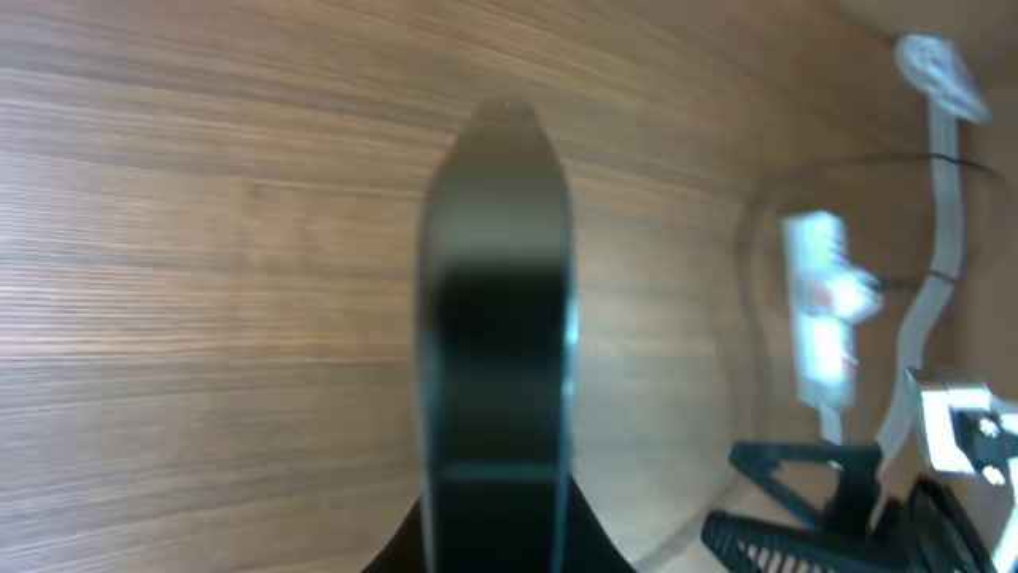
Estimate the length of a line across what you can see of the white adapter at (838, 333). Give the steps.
Physical size ≈ 20.9 cm
Edges: (827, 212), (845, 407)
Size in the image = √((845 − 827)² + (407 − 212)²) = 196 px
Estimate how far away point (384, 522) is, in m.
0.331
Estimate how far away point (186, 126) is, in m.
0.275
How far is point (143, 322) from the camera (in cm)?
26.8
